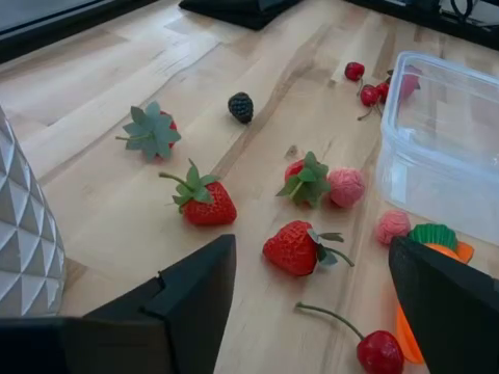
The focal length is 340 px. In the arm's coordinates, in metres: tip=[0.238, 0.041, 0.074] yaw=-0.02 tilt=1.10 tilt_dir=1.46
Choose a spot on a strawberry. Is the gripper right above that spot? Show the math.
Strawberry: at (293, 249)
Where the gripper would land: (271, 347)
Gap right in the picture ≈ 0.008 m
Gap up in the picture ≈ 0.048 m
Picture right, in the arm's axes = (cos(yaw), sin(yaw)) = (cos(-0.02), sin(-0.02)) = (1.000, -0.020)
Picture up, in the arm's axes = (-sin(yaw), cos(yaw)) = (0.020, 1.000)
Move = gap right × picture right + gap up × picture up = 0.008 × (1.000, -0.020) + 0.048 × (0.020, 1.000) = (0.009, 0.048) m
Goal = tip + move = (0.238, 0.041) + (0.009, 0.048) = (0.247, 0.089) m
Length of the move = √(0.009² + 0.048²) = 0.049 m
Lined up (within 0.02 m)? 0.049 ≥ 0.02, so no
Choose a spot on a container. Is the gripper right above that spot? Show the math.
Container: at (462, 181)
Where the gripper would land: (271, 347)
Gap right in the picture ≈ 0.113 m
Gap up in the picture ≈ 0.091 m
Picture right, in the arm's axes = (cos(yaw), sin(yaw)) = (cos(-0.02), sin(-0.02)) = (1.000, -0.020)
Picture up, in the arm's axes = (-sin(yaw), cos(yaw)) = (0.020, 1.000)
Move = gap right × picture right + gap up × picture up = 0.113 × (1.000, -0.020) + 0.091 × (0.020, 1.000) = (0.115, 0.089) m
Goal = tip + move = (0.238, 0.041) + (0.115, 0.089) = (0.353, 0.130) m
Length of the move = √(0.115² + 0.089²) = 0.145 m
Lined up (within 0.02 m)? 0.145 ≥ 0.02, so no
